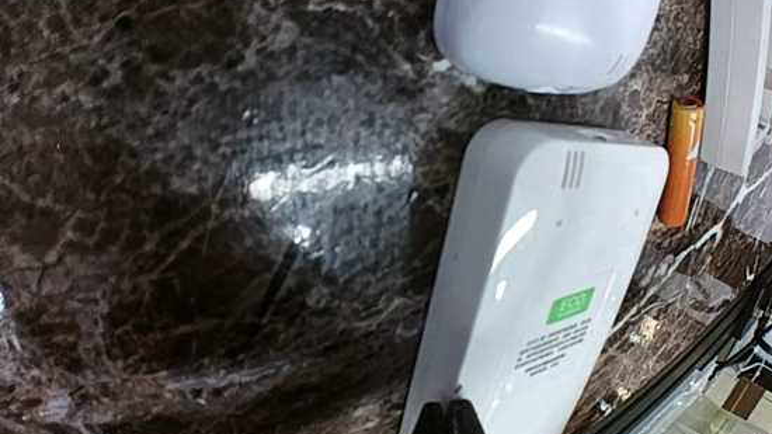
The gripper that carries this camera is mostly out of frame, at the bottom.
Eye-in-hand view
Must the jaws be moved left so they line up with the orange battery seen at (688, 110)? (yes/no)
No

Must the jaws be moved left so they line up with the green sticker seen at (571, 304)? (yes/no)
No

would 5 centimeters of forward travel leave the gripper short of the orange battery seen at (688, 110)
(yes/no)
Yes

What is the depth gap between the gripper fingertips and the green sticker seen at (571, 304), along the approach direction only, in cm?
1.7 centimeters

